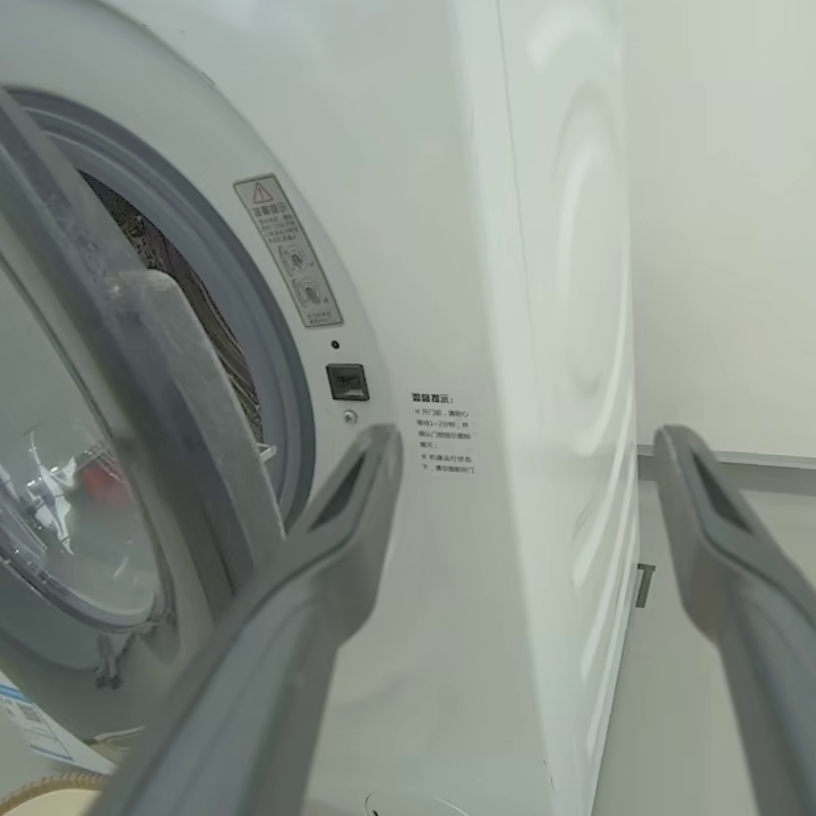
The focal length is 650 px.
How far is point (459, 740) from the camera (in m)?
0.433
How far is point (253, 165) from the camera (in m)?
0.287
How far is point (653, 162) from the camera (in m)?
0.758
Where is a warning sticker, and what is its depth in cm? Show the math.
Pixel: (293, 251)
Edge pixels: (253, 178), (330, 327)
Size in the image = √((330 - 253)² + (327 - 178)²) = 168 px
True size ≈ 7.7 cm
Distance = focal length · true size / size in the image = 650 · 7.7 / 168 = 29.8 cm
